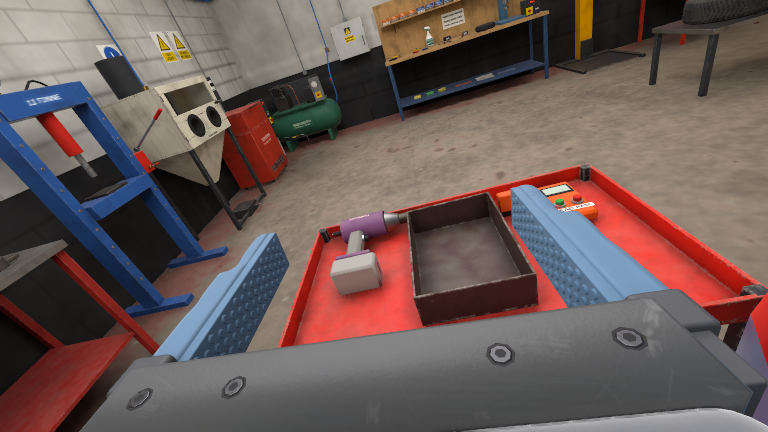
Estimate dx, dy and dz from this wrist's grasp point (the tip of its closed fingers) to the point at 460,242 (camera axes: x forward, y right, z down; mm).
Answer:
(650, 189, 61)

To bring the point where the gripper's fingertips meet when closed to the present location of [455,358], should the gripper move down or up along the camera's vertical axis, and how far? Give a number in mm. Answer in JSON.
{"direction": "down", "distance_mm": 19}

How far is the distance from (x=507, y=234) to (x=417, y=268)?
8.39 inches

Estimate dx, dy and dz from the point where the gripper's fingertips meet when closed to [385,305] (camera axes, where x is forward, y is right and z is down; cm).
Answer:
(55.0, 0.0, 19.2)

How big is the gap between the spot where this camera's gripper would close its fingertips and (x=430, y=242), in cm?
70.0

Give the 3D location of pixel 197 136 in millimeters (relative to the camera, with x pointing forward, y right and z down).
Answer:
(2969, -1742, -743)

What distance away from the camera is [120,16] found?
3.233 meters

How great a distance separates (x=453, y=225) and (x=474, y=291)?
31.9 centimetres

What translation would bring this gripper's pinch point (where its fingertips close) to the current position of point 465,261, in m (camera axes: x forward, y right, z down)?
(0.587, 0.186, 0.100)

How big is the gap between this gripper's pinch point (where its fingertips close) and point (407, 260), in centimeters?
67.0

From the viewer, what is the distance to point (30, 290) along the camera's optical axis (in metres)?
2.041

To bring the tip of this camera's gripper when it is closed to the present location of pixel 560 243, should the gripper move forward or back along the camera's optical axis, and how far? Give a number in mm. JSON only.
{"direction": "back", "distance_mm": 54}

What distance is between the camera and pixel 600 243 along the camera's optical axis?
9.4cm

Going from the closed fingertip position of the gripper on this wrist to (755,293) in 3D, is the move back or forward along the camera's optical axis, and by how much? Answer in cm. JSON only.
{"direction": "forward", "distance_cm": 30.2}

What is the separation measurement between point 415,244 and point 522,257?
0.294 meters

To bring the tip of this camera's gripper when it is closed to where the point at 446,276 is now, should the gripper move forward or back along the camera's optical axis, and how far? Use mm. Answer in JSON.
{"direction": "forward", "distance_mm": 564}

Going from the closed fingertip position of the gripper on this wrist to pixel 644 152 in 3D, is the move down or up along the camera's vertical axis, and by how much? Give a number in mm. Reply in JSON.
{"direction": "up", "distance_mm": 478}

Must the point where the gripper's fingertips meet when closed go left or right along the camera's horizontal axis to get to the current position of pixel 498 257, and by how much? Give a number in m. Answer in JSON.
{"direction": "right", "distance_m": 0.255}

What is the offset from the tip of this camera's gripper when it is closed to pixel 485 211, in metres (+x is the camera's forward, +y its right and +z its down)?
(0.698, 0.268, -0.018)

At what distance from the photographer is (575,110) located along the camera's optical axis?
3.413 m
